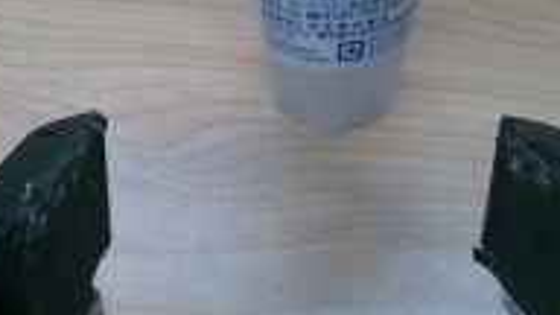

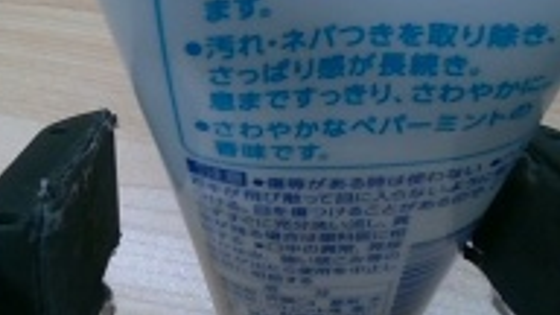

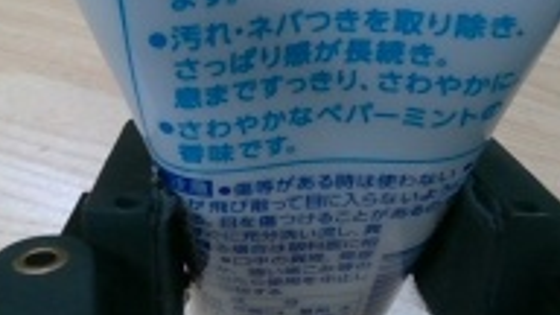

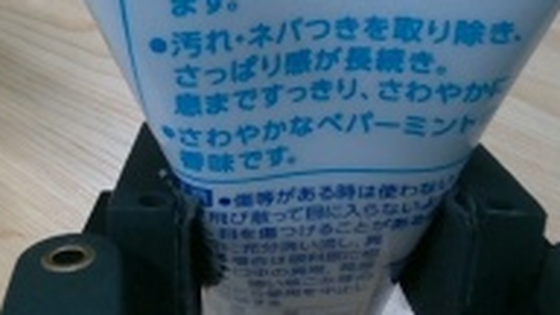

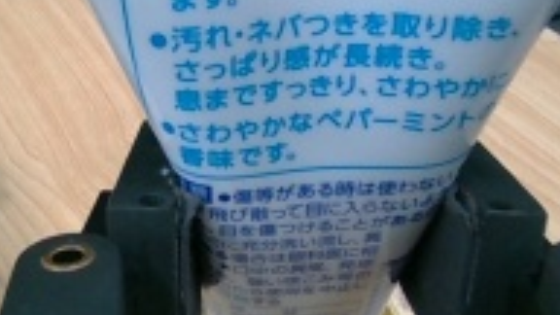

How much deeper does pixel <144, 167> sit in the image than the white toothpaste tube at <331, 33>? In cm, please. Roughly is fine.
2

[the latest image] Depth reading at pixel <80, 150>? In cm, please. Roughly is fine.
36

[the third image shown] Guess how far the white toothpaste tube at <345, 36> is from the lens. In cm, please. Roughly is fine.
6

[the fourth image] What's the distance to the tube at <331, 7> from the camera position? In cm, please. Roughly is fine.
6

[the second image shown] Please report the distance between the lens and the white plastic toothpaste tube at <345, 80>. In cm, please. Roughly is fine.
5

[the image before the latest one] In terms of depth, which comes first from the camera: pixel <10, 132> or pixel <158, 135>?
pixel <158, 135>

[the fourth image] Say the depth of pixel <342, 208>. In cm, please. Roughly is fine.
8

